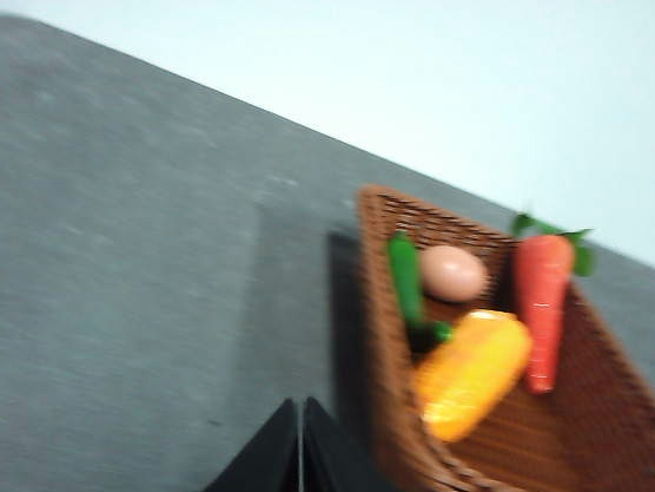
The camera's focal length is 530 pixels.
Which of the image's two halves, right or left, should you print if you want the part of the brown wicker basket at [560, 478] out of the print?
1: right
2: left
2: left
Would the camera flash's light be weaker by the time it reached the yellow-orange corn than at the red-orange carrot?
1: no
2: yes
1: no
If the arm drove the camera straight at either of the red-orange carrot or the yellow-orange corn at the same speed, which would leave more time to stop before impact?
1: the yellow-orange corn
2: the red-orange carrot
2: the red-orange carrot
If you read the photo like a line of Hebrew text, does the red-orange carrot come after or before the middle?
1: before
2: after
1: before
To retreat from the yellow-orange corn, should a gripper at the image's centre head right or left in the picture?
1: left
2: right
1: left
